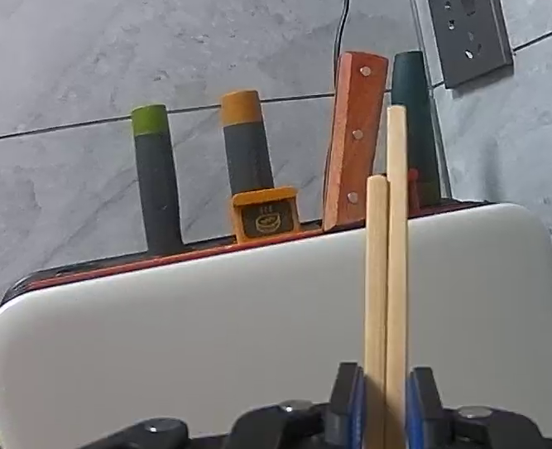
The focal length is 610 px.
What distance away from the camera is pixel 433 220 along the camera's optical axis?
374 mm

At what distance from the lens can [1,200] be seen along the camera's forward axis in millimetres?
434

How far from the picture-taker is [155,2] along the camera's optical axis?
1.562 feet

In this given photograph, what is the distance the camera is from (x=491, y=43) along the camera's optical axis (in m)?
0.45

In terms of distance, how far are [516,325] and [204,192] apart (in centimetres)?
25.1

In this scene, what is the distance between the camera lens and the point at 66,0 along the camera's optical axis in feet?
1.49

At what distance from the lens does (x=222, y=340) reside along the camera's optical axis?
1.068 ft

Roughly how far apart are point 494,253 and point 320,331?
0.428 ft

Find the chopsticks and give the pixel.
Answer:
(386, 255)

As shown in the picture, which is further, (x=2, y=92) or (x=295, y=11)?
(x=295, y=11)

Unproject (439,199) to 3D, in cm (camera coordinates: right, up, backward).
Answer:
(11.7, 1.8, -43.5)

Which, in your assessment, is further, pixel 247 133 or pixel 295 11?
pixel 295 11

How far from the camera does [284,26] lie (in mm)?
510

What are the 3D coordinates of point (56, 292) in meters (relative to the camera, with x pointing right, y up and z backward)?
(-0.114, -0.034, -0.305)

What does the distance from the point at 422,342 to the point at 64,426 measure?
21.3 cm

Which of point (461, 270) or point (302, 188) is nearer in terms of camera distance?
point (461, 270)

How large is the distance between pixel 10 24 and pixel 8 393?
290 millimetres

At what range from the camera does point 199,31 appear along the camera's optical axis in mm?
488
